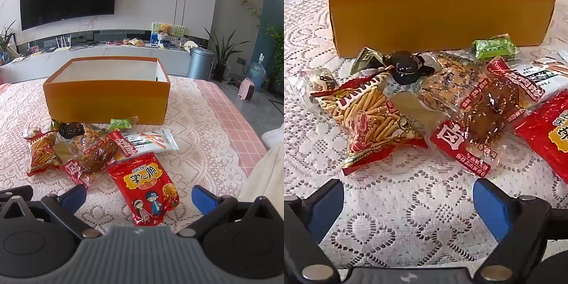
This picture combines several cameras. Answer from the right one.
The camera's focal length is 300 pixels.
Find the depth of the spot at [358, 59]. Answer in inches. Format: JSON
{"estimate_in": 12.6}
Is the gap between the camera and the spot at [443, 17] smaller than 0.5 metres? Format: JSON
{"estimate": true}
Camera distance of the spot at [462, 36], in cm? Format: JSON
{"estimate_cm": 37.3}
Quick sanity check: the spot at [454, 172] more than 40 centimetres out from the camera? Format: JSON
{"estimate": false}
